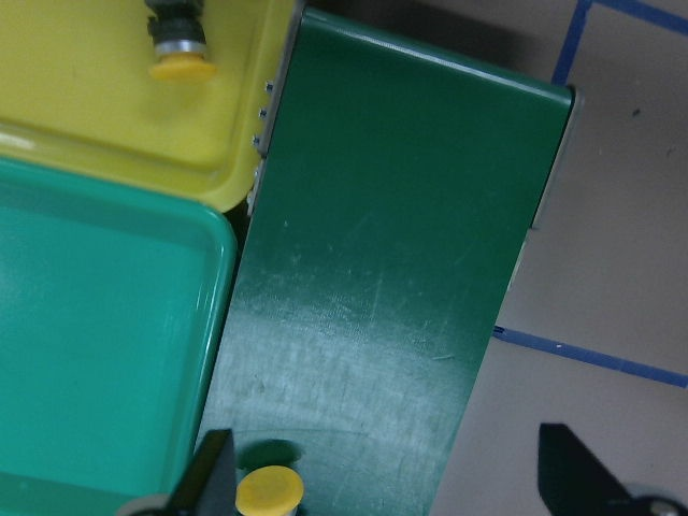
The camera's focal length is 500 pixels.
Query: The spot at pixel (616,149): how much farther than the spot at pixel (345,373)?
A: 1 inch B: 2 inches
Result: B
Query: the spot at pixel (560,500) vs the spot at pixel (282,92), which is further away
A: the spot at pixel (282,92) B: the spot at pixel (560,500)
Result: A
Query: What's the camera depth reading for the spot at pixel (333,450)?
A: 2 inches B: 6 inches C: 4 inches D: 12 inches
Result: D
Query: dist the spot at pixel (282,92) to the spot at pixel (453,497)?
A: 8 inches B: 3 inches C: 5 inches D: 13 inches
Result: D
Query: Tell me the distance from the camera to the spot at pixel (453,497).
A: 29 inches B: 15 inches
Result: B
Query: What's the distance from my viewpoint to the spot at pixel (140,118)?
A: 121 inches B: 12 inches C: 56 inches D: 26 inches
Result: B
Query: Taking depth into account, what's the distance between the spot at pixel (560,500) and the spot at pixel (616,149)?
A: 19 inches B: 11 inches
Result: B
